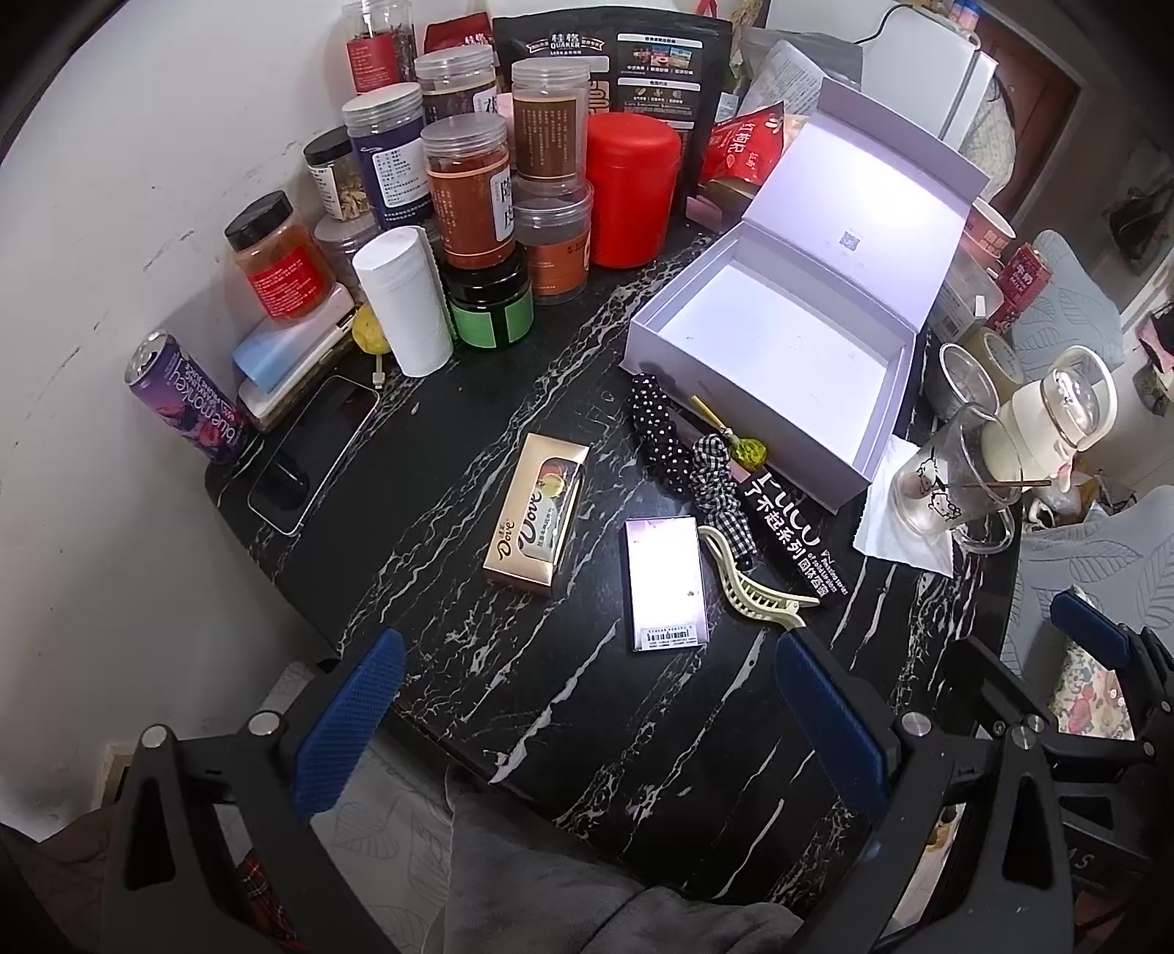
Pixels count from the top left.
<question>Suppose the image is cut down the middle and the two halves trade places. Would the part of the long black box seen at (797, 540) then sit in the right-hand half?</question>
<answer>No.</answer>
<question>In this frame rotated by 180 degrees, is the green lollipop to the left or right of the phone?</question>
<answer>Left.</answer>
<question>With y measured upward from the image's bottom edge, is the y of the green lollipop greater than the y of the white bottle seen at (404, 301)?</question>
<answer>No.</answer>
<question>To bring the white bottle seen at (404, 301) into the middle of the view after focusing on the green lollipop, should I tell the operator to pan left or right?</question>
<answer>Left.</answer>
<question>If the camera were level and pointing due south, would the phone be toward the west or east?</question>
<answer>East.</answer>
